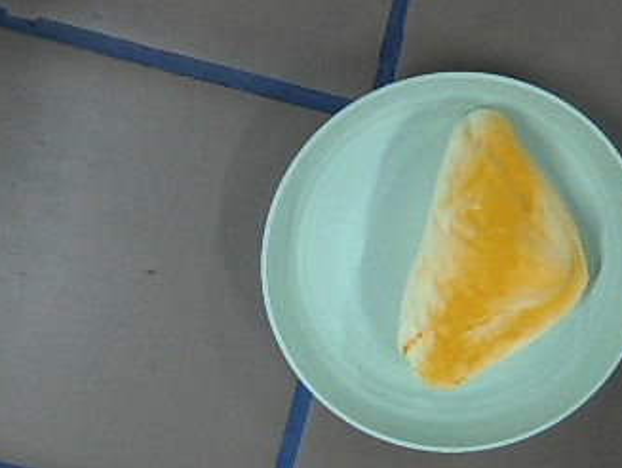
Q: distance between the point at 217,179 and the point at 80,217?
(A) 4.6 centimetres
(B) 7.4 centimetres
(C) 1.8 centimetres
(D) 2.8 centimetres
B
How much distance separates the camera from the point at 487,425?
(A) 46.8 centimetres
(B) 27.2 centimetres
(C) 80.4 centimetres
A
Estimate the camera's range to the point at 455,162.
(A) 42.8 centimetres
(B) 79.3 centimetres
A
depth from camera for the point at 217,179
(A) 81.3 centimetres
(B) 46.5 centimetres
B
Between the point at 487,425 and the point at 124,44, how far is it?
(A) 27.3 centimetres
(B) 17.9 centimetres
A
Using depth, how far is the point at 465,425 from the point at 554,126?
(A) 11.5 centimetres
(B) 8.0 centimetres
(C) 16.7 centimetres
C
